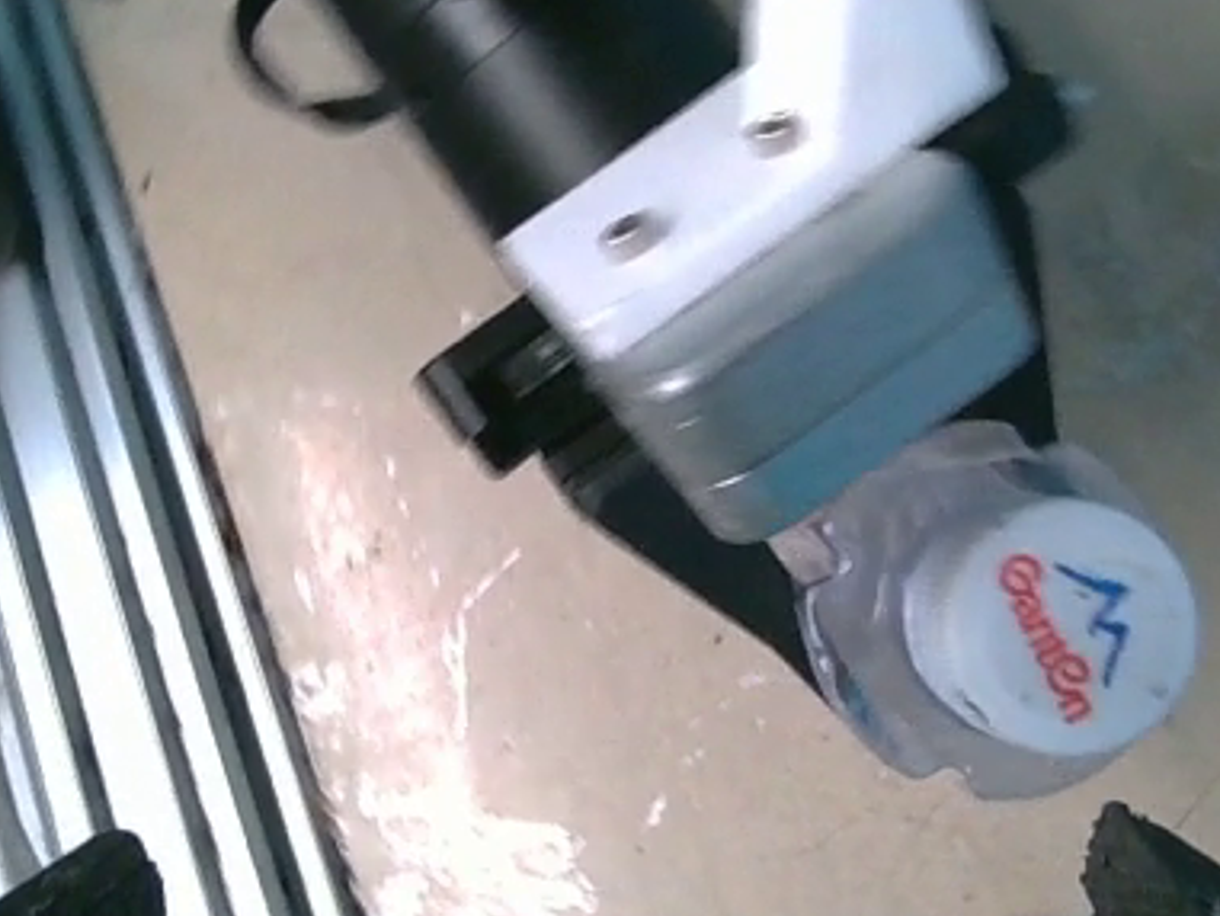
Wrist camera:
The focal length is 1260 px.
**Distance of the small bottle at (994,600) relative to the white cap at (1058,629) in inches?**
0.3 inches

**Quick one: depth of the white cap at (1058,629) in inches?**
5.9 inches

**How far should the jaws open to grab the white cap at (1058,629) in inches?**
1.2 inches

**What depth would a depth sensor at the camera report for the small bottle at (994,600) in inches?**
5.9 inches

